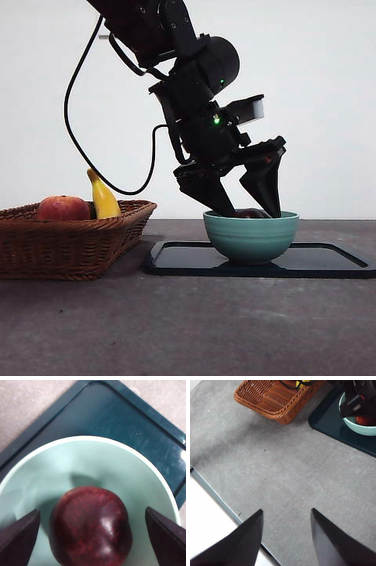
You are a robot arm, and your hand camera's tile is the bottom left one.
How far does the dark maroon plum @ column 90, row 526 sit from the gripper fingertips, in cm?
1.1 centimeters
